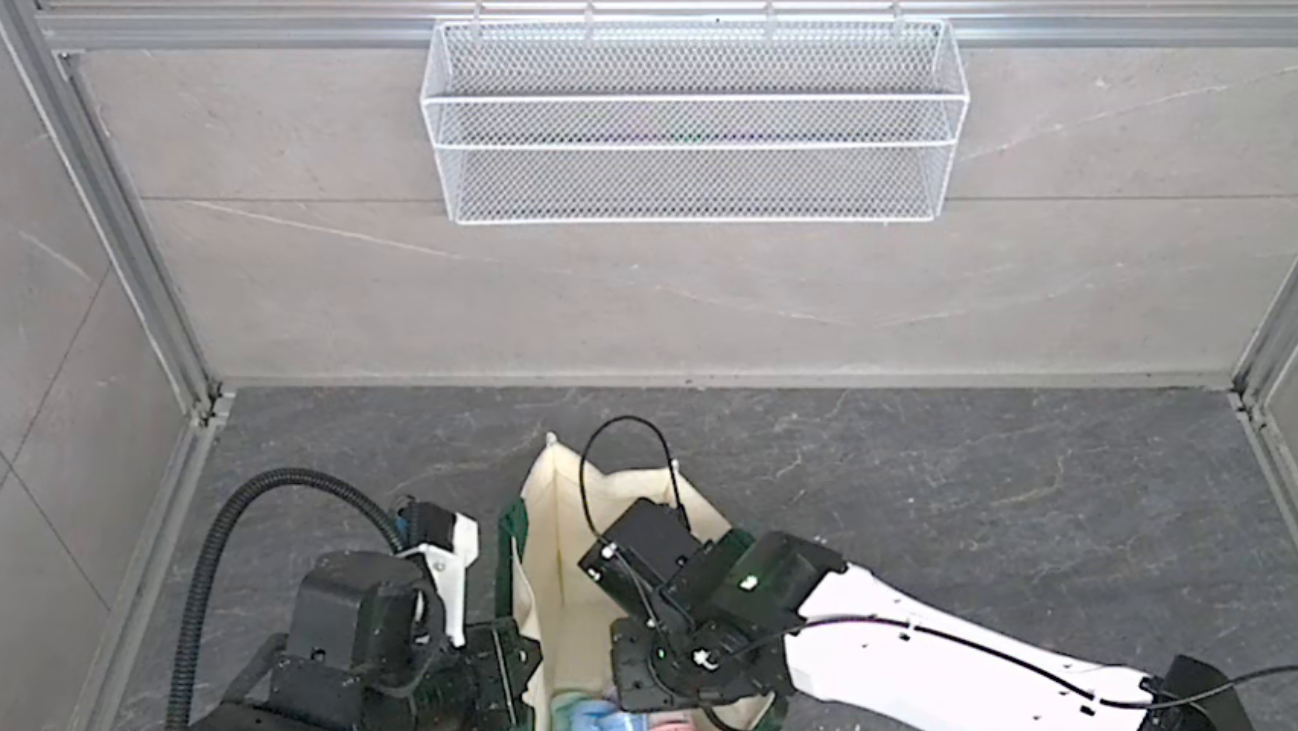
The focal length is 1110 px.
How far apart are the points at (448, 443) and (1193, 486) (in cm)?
78.4
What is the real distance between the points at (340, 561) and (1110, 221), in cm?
85.8
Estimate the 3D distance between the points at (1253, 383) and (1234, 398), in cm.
2.5
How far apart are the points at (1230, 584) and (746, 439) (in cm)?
49.7
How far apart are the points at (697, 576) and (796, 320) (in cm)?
59.8
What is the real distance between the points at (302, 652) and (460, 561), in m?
0.146
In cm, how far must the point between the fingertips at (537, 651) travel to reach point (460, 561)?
11.0
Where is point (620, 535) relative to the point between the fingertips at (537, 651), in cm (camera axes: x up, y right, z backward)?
8.7, 6.4, 11.9
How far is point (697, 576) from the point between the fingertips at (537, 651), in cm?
16.9
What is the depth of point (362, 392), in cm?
123.2
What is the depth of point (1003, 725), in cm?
53.4
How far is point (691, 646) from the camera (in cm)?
64.6
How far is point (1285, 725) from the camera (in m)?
0.982
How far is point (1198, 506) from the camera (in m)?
1.139
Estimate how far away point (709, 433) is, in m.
1.191
